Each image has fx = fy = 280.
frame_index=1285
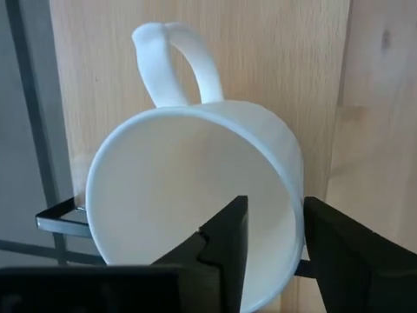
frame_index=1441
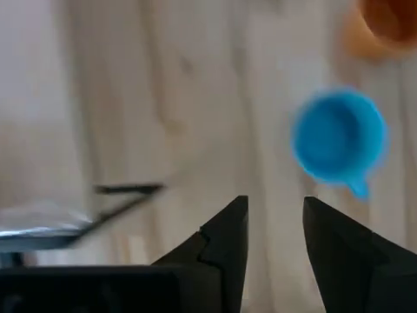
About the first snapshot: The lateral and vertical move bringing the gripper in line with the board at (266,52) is 0mm left and 58mm up.
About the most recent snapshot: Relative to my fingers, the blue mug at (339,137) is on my right.
